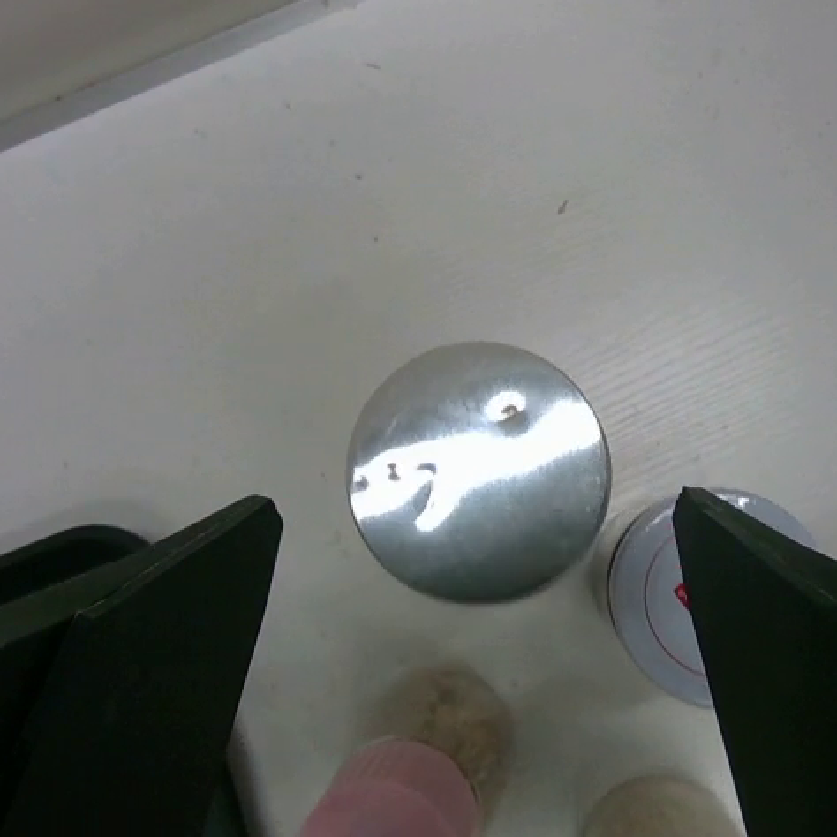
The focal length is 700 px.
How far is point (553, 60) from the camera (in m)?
0.33
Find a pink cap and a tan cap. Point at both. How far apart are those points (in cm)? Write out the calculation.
Pink cap: at (392, 788), depth ~ 18.3 cm
Tan cap: at (650, 811), depth ~ 27.2 cm
Offset across the image ~ 10.5 cm
Depth offset = 27.2 - 18.3 = 8.9 cm
Distance = sqrt(offset across the image**2 + depth offset**2) = sqrt(10.5**2 + 8.9**2) = 13.8 cm
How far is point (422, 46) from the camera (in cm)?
33.1
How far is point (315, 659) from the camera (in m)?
0.29
